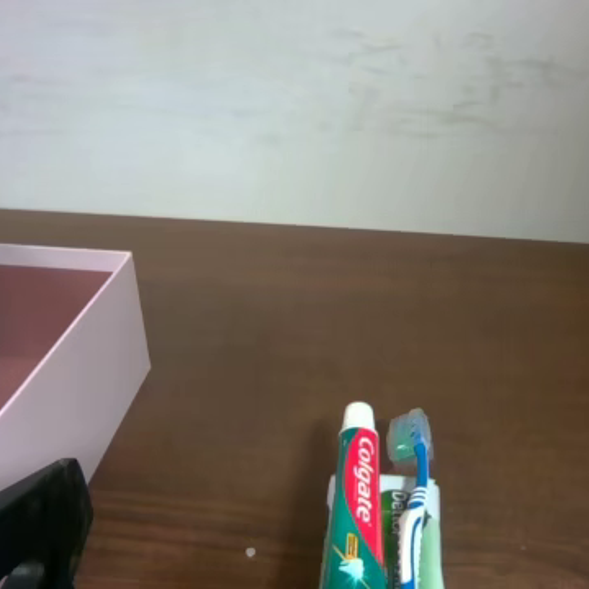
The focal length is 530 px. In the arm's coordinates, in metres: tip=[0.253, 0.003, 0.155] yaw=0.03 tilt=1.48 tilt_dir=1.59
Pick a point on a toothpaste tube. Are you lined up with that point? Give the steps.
Toothpaste tube: at (354, 550)
Going straight down, the gripper lands: below the picture
Gap right in the picture ≈ 0.011 m
Gap up in the picture ≈ 0.071 m
Picture right, in the arm's axes = (cos(yaw), sin(yaw)) = (cos(0.03), sin(0.03)) = (1.000, 0.030)
Picture up, in the arm's axes = (-sin(yaw), cos(yaw)) = (-0.030, 1.000)
Move = gap right × picture right + gap up × picture up = 0.011 × (1.000, 0.030) + 0.071 × (-0.030, 1.000) = (0.009, 0.071) m
Goal = tip + move = (0.253, 0.003) + (0.009, 0.071) = (0.262, 0.074) m
Length of the move = √(0.009² + 0.071²) = 0.072 m
Lined up (within 0.02 m)? 0.072 ≥ 0.02, so no
